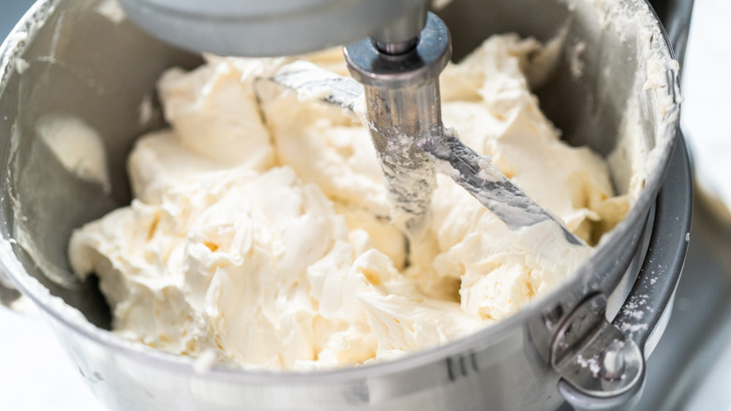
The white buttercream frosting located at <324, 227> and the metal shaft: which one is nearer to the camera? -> Should be the metal shaft.
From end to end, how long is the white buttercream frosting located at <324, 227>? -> It's about 19.8 cm long.
